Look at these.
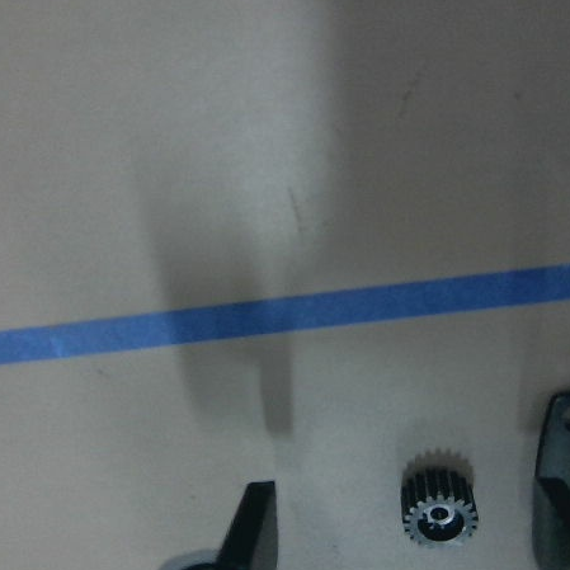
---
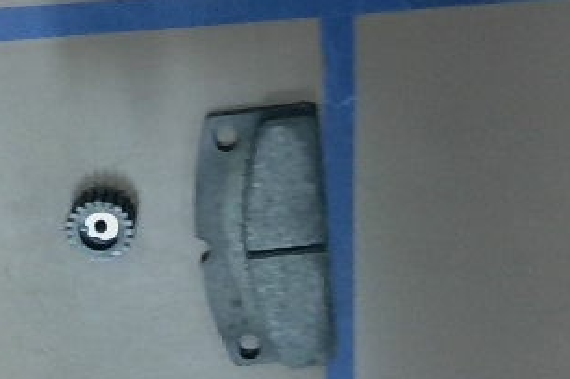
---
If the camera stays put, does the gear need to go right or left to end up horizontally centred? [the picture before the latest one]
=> left
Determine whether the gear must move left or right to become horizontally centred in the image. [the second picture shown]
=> right
